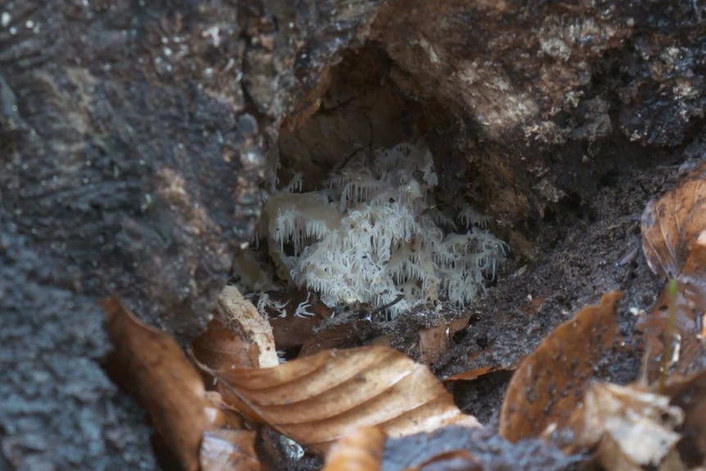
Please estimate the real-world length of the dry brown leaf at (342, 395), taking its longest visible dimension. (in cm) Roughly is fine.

About 7 cm

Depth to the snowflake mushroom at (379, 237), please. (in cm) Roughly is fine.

About 36 cm

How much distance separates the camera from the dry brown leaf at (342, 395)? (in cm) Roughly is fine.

About 27 cm

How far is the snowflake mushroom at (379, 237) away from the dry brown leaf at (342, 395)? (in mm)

About 98 mm

